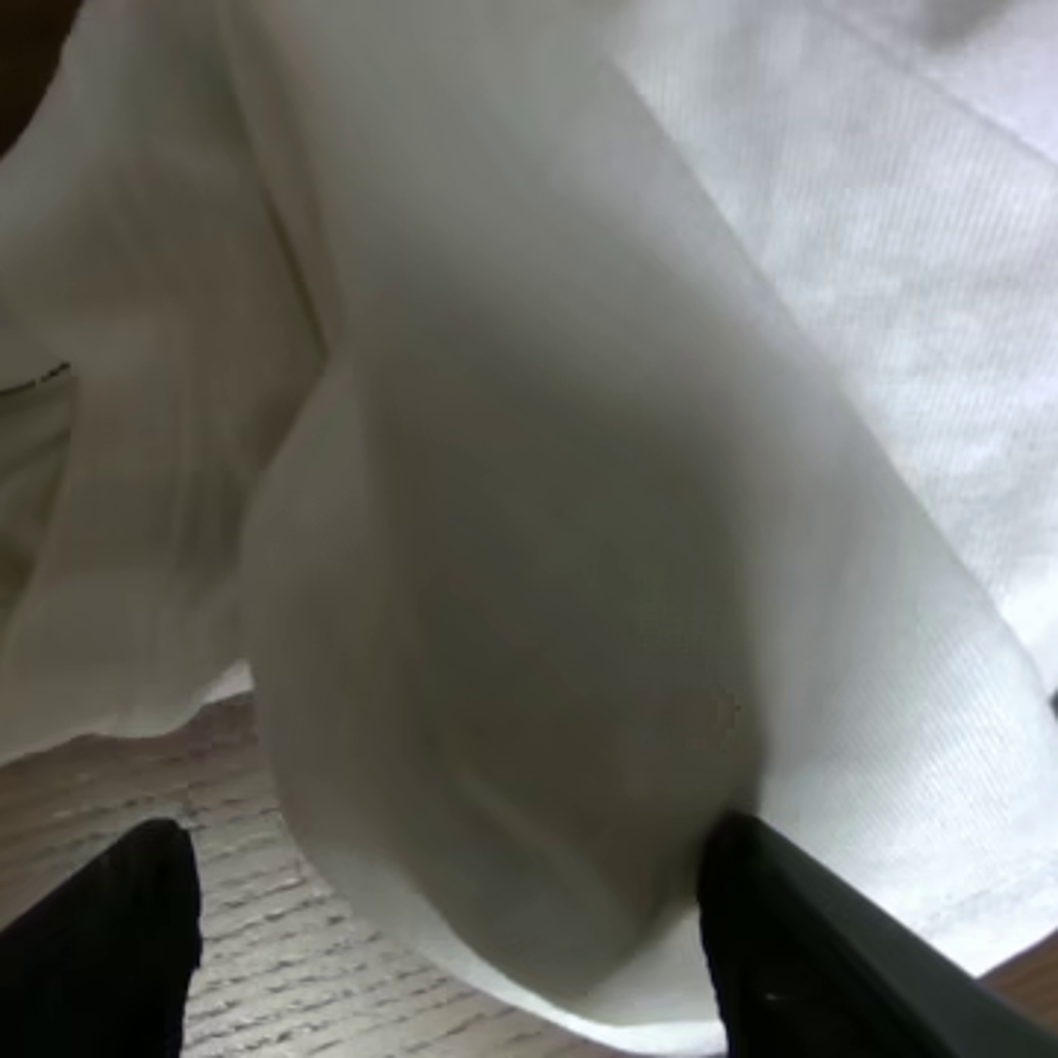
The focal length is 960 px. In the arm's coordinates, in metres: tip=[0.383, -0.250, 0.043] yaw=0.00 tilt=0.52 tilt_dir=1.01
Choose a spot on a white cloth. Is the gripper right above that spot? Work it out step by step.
White cloth: at (612, 377)
Going straight down, the gripper lands at: (447, 867)
Offset right in the image ≈ 0.013 m
Offset up in the image ≈ 0.048 m
Image right, in the arm's axes = (cos(yaw), sin(yaw)) = (cos(0.00), sin(0.00)) = (1.000, 0.000)
Image up, in the arm's axes = (-sin(yaw), cos(yaw)) = (0.000, 1.000)
Move = offset right * image right + offset up * image up = 0.013 * (1.000, 0.000) + 0.048 * (0.000, 1.000) = (0.013, 0.048) m
Target = tip + move = (0.383, -0.250) + (0.013, 0.048) = (0.396, -0.202) m
Length of the move = sqrt(0.013^2 + 0.048^2) = 0.050 m
Lined up (within 0.02 m)? 0.050 >= 0.02, so no
